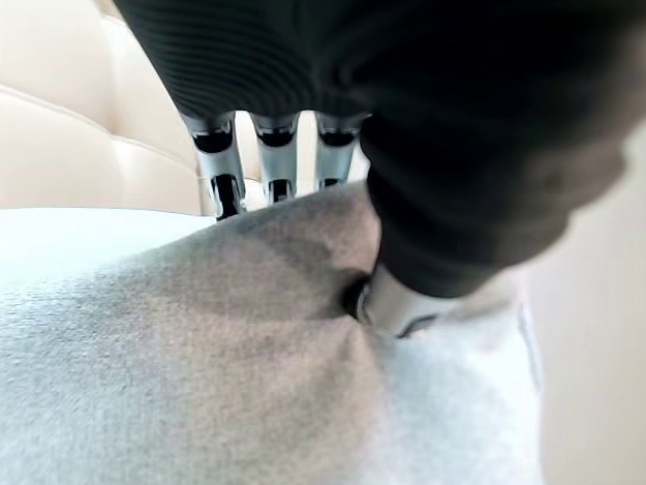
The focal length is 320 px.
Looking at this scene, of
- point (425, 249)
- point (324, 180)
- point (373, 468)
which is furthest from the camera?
point (324, 180)

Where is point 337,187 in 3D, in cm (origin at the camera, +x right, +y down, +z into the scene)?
(0.5, -1.9, 11.3)

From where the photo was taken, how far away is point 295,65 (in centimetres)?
7.0

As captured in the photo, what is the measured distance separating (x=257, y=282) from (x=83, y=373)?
0.051 m

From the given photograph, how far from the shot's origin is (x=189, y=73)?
0.076m

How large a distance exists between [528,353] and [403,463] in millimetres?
72

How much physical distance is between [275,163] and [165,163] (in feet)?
1.607

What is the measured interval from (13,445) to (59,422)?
0.035 ft

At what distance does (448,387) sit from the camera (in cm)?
10.4

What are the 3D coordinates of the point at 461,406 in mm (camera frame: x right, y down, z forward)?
(45, 54, 102)

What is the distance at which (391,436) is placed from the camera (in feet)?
0.301

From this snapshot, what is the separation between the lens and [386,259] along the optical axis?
75mm

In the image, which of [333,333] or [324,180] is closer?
[333,333]

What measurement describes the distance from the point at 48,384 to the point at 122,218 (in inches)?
2.69

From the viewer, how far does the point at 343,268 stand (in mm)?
105

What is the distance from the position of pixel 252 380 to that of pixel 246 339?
0.46 inches

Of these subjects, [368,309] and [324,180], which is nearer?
[368,309]

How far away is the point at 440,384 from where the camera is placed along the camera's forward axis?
4.08 inches

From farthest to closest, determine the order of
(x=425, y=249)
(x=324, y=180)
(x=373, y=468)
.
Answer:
(x=324, y=180) → (x=373, y=468) → (x=425, y=249)

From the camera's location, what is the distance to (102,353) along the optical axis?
0.291 feet

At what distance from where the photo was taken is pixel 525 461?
0.098 metres

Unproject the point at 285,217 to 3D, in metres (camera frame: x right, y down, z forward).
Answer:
(-0.012, -0.008, 0.108)

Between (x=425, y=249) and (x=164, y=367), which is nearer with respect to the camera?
(x=425, y=249)
